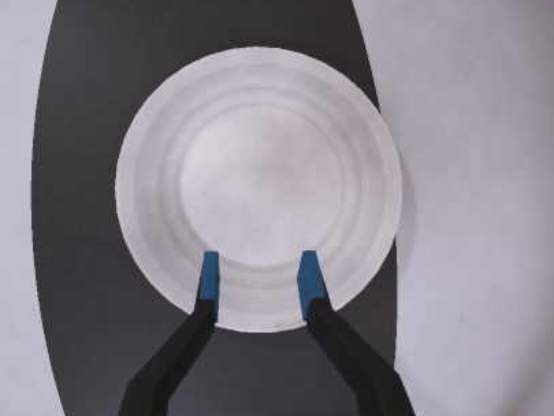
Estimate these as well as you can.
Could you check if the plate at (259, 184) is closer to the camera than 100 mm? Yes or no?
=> No.
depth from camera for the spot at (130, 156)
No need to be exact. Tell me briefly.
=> The spot at (130, 156) is at a depth of 171 mm.
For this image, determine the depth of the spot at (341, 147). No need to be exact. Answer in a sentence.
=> From the viewpoint of this photo, the spot at (341, 147) is 198 mm away.
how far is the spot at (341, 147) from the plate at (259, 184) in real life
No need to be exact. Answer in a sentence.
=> A straight line from the plate at (259, 184) to the spot at (341, 147) would be 60 mm long.
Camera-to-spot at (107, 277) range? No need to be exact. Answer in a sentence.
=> From the look of it, the spot at (107, 277) is 182 mm from the camera.
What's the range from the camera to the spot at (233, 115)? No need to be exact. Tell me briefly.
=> The spot at (233, 115) sits 194 mm from the camera.
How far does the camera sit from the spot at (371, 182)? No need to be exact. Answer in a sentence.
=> Seen from the camera, the spot at (371, 182) lies at a depth of 193 mm.
